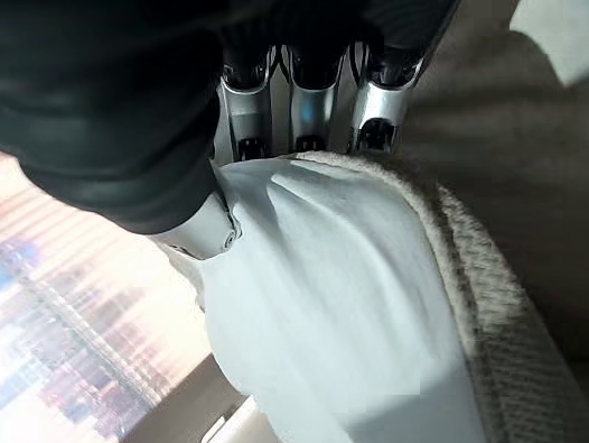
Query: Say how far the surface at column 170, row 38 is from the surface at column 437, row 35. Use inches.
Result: Roughly 2.9 in in a straight line.
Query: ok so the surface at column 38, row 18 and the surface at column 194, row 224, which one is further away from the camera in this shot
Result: The surface at column 194, row 224 sits farther back.
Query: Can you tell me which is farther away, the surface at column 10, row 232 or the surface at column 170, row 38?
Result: The surface at column 10, row 232 is further.
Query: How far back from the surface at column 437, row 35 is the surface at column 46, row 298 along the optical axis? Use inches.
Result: Close to 39.8 in.
